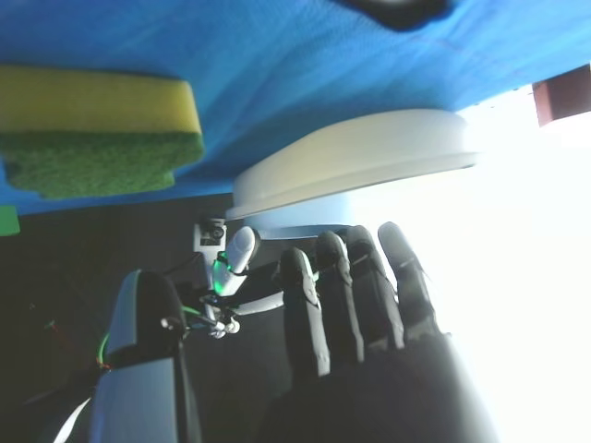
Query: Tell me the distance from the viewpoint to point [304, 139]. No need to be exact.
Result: 21 cm
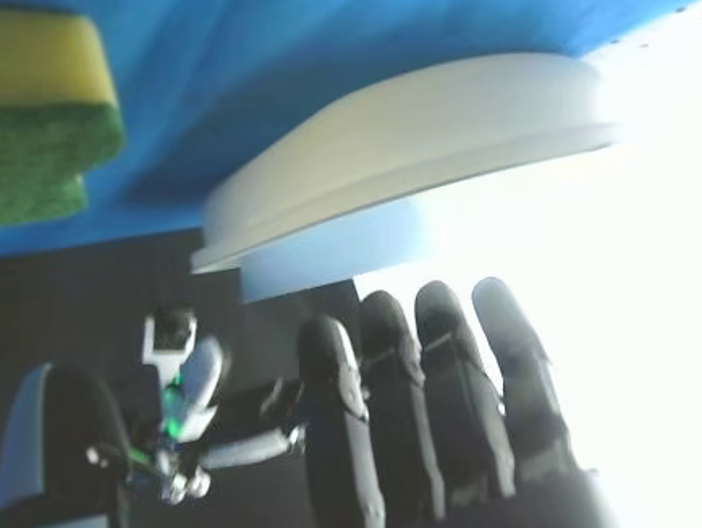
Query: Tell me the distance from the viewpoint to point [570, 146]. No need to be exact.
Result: 17 cm
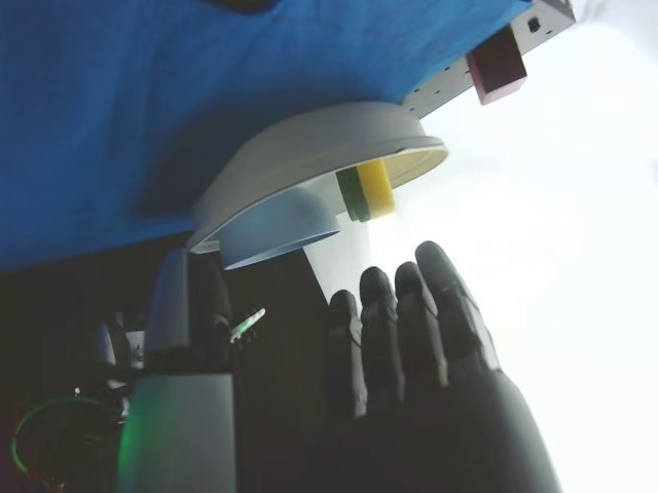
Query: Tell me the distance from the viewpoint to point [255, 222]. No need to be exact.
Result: 31 cm
